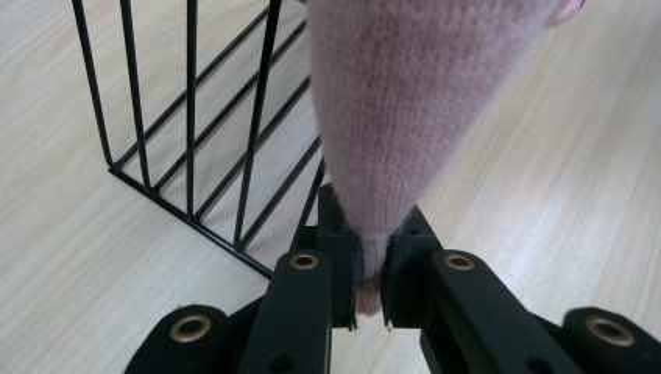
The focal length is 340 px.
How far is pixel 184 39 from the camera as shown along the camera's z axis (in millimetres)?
255

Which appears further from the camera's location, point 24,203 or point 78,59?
point 78,59

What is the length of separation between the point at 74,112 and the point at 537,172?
31.2 cm

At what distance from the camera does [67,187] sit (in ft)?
0.674

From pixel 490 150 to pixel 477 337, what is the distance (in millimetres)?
199

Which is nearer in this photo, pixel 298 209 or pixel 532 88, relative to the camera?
pixel 298 209

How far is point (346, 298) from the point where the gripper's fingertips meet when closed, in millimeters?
38

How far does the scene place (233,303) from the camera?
0.599 feet

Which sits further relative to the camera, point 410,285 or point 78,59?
point 78,59

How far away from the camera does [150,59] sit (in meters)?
0.248

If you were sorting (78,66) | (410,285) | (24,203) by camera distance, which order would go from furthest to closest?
(78,66) → (24,203) → (410,285)

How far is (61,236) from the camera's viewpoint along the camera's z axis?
0.193m

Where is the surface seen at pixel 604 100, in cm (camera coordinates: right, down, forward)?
(19.8, -6.3, 24.3)

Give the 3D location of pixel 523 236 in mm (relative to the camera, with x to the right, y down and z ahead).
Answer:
(116, 30, 203)

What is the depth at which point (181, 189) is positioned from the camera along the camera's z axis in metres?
0.206

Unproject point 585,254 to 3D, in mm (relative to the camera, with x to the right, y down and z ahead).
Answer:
(152, 40, 201)

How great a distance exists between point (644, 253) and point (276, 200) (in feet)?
0.734

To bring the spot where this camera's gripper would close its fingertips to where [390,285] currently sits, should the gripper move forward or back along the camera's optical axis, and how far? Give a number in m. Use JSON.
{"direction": "back", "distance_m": 0.034}

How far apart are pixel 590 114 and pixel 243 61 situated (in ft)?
0.825

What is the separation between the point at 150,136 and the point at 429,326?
0.214 meters

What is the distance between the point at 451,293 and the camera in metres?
0.062

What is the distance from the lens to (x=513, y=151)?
0.736ft

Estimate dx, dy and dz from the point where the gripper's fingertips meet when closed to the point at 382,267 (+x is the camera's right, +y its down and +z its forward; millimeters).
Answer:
(3, 12, -32)

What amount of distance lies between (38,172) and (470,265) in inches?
10.05

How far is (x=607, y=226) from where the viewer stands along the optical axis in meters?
0.208

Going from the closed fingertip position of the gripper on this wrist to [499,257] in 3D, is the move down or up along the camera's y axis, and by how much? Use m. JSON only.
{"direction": "down", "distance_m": 0.034}

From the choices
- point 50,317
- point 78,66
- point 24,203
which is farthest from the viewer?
point 78,66
